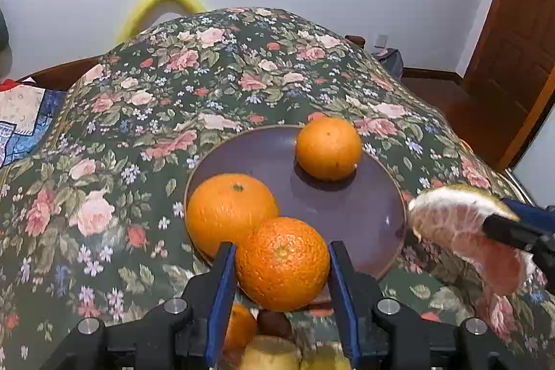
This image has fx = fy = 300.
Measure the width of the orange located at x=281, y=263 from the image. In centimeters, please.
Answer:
3.4 centimeters
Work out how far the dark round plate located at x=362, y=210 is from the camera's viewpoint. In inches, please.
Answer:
10.5 inches
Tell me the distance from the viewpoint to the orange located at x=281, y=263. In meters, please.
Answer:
0.096 meters
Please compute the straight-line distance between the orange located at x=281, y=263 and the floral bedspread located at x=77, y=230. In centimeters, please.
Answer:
20.5 centimeters
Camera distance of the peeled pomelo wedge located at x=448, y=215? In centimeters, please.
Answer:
19.2 centimeters
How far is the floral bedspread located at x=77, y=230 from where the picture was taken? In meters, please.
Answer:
0.204 meters
